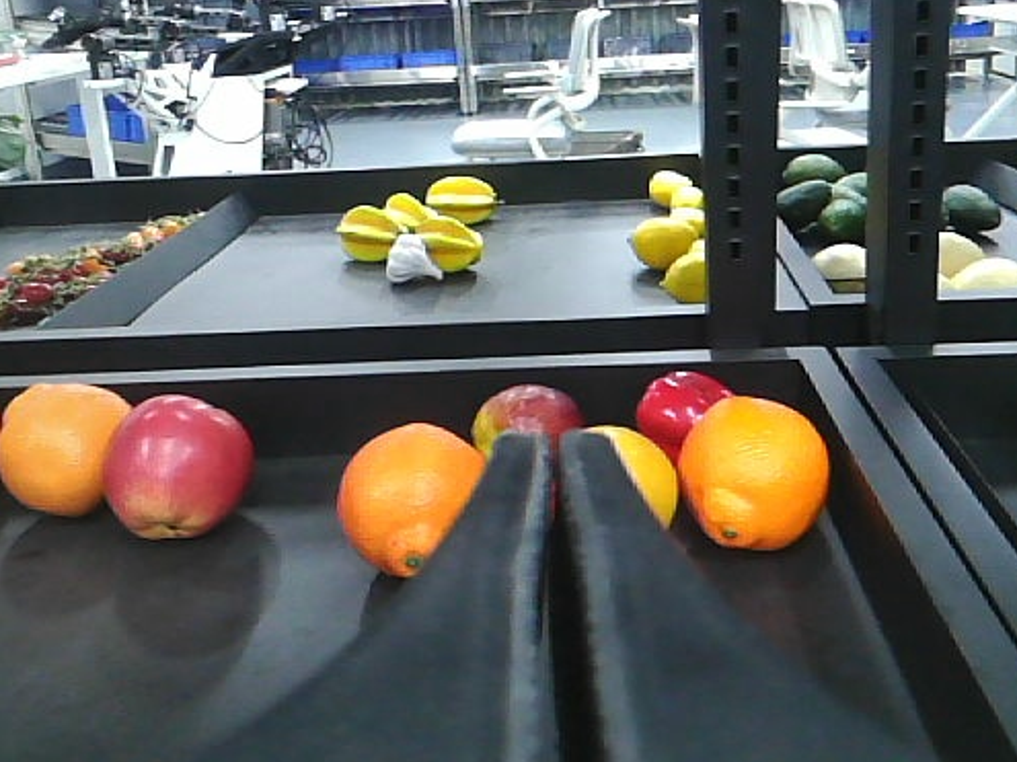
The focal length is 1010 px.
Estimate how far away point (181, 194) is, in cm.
160.6
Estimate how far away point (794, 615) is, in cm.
58.4
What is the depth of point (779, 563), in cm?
63.3
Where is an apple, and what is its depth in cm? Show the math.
Pixel: (177, 471)
Edge pixels: (154, 539), (201, 401)
Apparent size = sqrt((201 - 154)**2 + (539 - 401)**2) = 146 px
True size ~ 9.4 cm
Distance from the camera = focal length * true size / apparent size = 1010 * 9.4 / 146 = 65.0 cm
